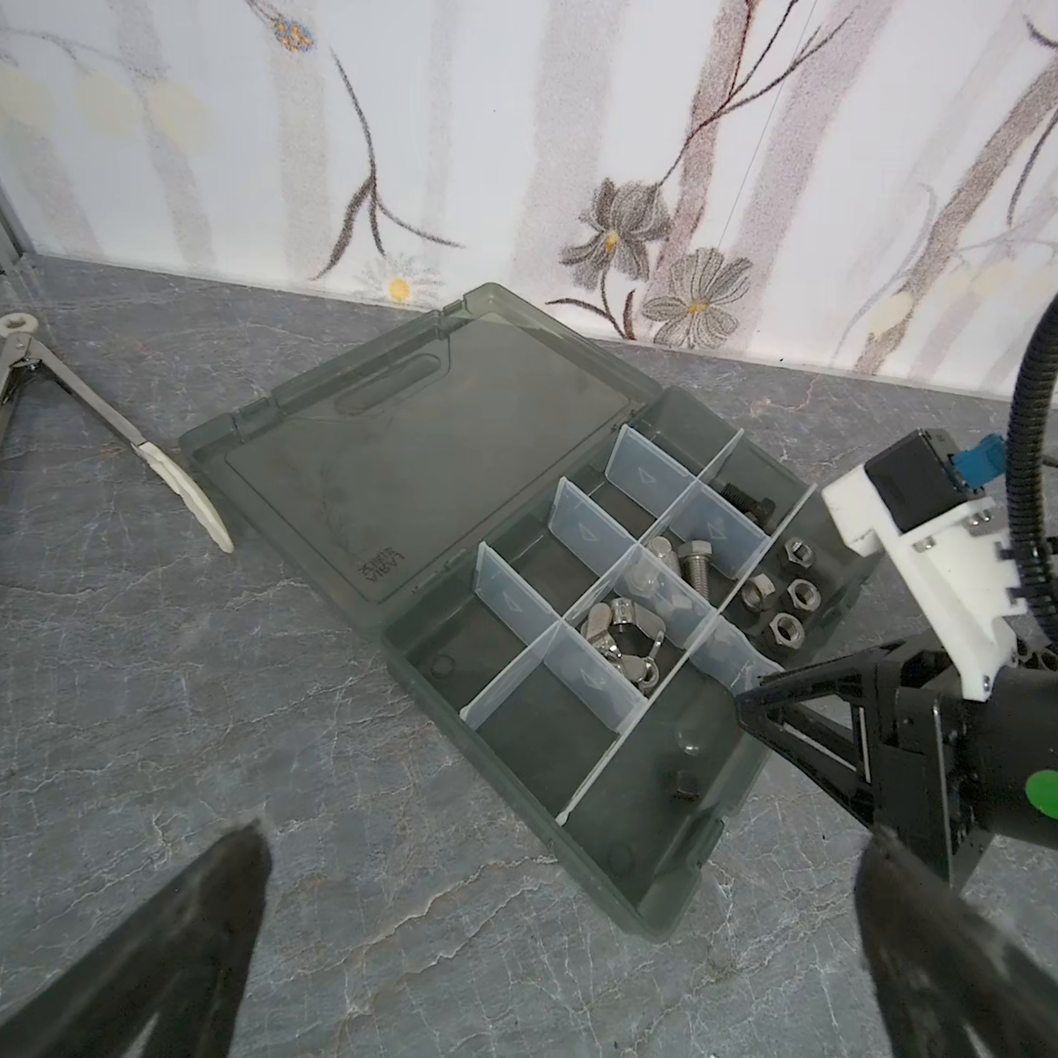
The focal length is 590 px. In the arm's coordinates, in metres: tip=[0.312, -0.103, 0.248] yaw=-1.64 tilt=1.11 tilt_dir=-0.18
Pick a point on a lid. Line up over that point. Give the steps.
Lid: at (378, 465)
Going straight down, the gripper lands at: (443, 945)
Offset right in the image ≈ -0.075 m
Offset up in the image ≈ 0.266 m
Image right, in the arm's axes = (cos(yaw), sin(yaw)) = (cos(-1.64), sin(-1.64)) = (-0.069, -0.998)
Image up, in the arm's axes = (-sin(yaw), cos(yaw)) = (0.998, -0.069)
Move = offset right × image right + offset up × image up = -0.075 × (-0.069, -0.998) + 0.266 × (0.998, -0.069) = (0.271, 0.056) m
New position = tip + move = (0.312, -0.103) + (0.271, 0.056) = (0.583, -0.047) m
Length of the move = √(0.271² + 0.056²) = 0.277 m
Already lined up (within 0.02 m)? 0.277 ≥ 0.02, so no
